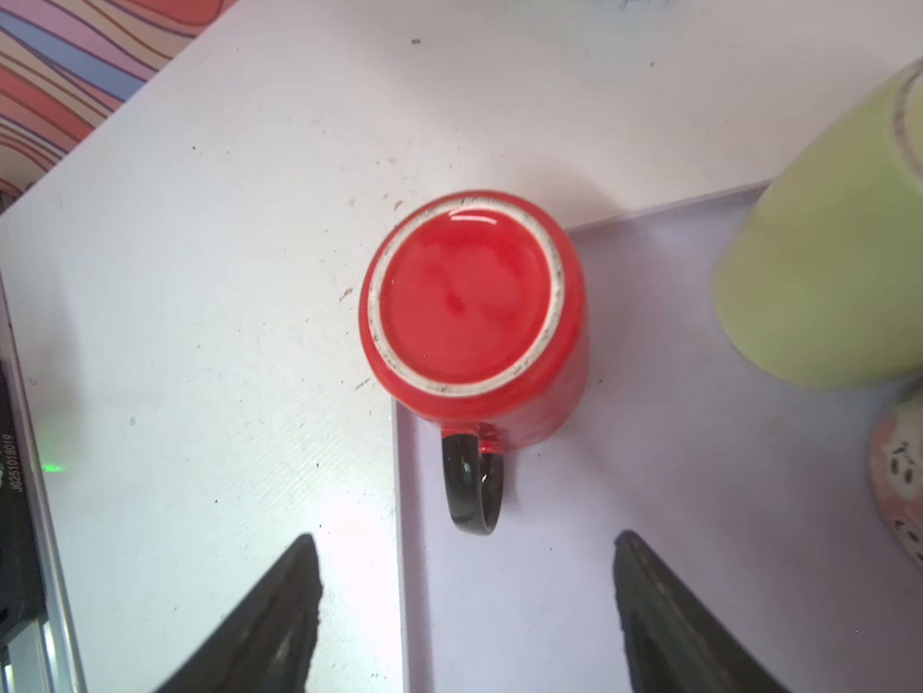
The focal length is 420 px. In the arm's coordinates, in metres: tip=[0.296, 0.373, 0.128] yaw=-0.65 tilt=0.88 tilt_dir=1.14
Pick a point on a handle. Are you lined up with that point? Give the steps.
Handle: at (472, 465)
Where the gripper would land if lowered vertically: (516, 525)
Gap right in the picture ≈ -0.005 m
Gap up in the picture ≈ 0.021 m
Picture right, in the arm's axes = (cos(yaw), sin(yaw)) = (cos(-0.65), sin(-0.65)) = (0.796, -0.605)
Picture up, in the arm's axes = (-sin(yaw), cos(yaw)) = (0.605, 0.796)
Move = gap right × picture right + gap up × picture up = -0.005 × (0.796, -0.605) + 0.021 × (0.605, 0.796) = (0.009, 0.020) m
Goal = tip + move = (0.296, 0.373) + (0.009, 0.020) = (0.305, 0.393) m
Distance to move = √(0.009² + 0.020²) = 0.022 m
Lined up (within 0.02 m)? 0.022 ≥ 0.02, so no
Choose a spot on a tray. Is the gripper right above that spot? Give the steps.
Tray: at (701, 454)
Where the gripper would land if lowered vertically: (516, 525)
Gap right in the picture ≈ 0.084 m
Gap up in the picture ≈ 0.028 m
Picture right, in the arm's axes = (cos(yaw), sin(yaw)) = (cos(-0.65), sin(-0.65)) = (0.796, -0.605)
Picture up, in the arm's axes = (-sin(yaw), cos(yaw)) = (0.605, 0.796)
Move = gap right × picture right + gap up × picture up = 0.084 × (0.796, -0.605) + 0.028 × (0.605, 0.796) = (0.084, -0.029) m
Goal = tip + move = (0.296, 0.373) + (0.084, -0.029) = (0.380, 0.344) m
Distance to move = √(0.084² + (-0.029)²) = 0.089 m
Lined up (within 0.02 m)? 0.089 ≥ 0.02, so no
